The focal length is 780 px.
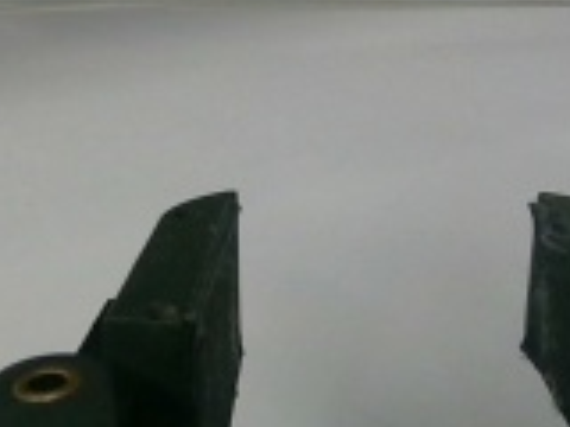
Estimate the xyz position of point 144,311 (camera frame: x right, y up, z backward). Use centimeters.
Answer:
(-1.4, -1.0, -7.7)

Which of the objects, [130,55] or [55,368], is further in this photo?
[130,55]

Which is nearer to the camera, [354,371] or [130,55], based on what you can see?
[354,371]

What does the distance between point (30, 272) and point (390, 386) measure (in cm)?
9.2

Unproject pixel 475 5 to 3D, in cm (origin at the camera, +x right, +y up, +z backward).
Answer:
(5.2, 5.7, -20.7)

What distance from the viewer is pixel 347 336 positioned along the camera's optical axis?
15.6cm

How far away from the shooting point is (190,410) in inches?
3.03

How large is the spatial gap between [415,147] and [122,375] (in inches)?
4.70

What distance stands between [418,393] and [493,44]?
9.7cm

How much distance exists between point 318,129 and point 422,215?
3.8 cm

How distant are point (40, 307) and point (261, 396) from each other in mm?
60

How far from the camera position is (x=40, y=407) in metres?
0.07

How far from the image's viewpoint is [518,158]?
0.566 ft

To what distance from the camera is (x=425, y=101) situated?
190mm

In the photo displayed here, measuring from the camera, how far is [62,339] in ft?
0.57

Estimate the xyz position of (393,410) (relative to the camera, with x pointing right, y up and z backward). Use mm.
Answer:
(20, -37, -144)

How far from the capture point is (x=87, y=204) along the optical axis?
0.20 m

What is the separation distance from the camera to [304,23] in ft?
0.72

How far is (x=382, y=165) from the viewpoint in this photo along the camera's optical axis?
0.593 ft

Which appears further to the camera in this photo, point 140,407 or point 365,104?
point 365,104

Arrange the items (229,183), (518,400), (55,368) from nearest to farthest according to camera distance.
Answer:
(55,368) < (518,400) < (229,183)

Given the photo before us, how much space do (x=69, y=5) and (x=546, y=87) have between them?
15.6 centimetres

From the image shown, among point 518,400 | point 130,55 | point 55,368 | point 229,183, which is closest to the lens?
point 55,368
